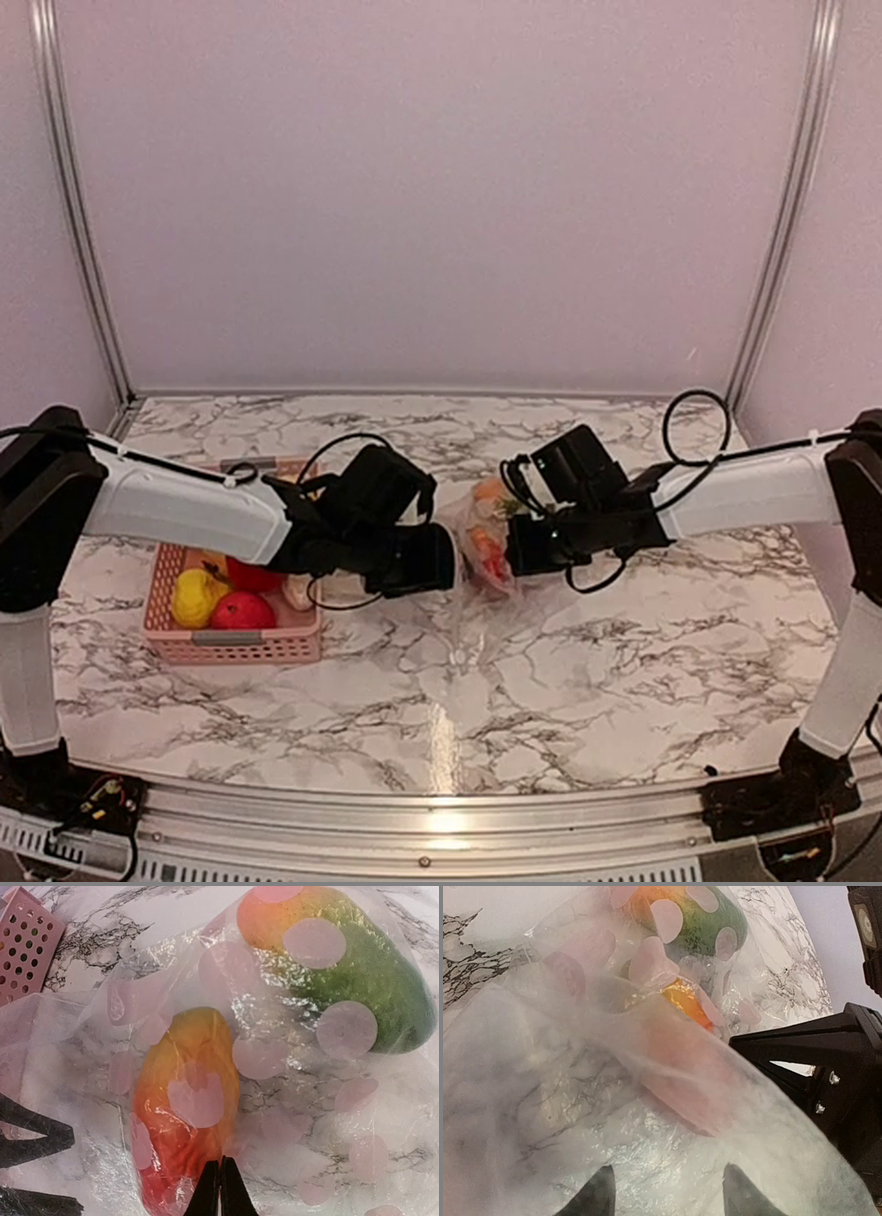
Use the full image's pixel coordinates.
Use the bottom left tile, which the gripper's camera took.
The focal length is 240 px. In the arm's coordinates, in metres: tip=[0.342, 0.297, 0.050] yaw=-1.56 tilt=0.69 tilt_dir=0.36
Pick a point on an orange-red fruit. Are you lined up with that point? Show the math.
Orange-red fruit: at (185, 1092)
Where the gripper would land if it went straight down: (236, 1146)
Offset right in the picture: about -0.011 m
Offset up in the picture: about 0.033 m
Picture right, in the arm's axes = (cos(yaw), sin(yaw)) = (cos(-1.56), sin(-1.56)) = (0.011, -1.000)
Picture up, in the arm's axes = (-sin(yaw), cos(yaw)) = (1.000, 0.011)
Move = offset right * picture right + offset up * picture up = -0.011 * (0.011, -1.000) + 0.033 * (1.000, 0.011) = (0.033, 0.011) m
Goal = tip + move = (0.342, 0.297) + (0.033, 0.011) = (0.375, 0.308) m
Distance to move = sqrt(0.033^2 + 0.011^2) = 0.035 m
Lined up (within 0.02 m)? 0.035 >= 0.02, so no
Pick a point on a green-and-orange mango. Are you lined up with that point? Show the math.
Green-and-orange mango: at (363, 975)
Where the gripper would land if it went straight down: (236, 1146)
Offset right in the picture: about 0.064 m
Offset up in the picture: about 0.076 m
Picture right, in the arm's axes = (cos(yaw), sin(yaw)) = (cos(-1.56), sin(-1.56)) = (0.011, -1.000)
Picture up, in the arm's axes = (-sin(yaw), cos(yaw)) = (1.000, 0.011)
Move = offset right * picture right + offset up * picture up = 0.064 * (0.011, -1.000) + 0.076 * (1.000, 0.011) = (0.077, -0.063) m
Goal = tip + move = (0.342, 0.297) + (0.077, -0.063) = (0.419, 0.234) m
Distance to move = sqrt(0.077^2 + (-0.063)^2) = 0.099 m
Lined up (within 0.02 m)? 0.099 >= 0.02, so no
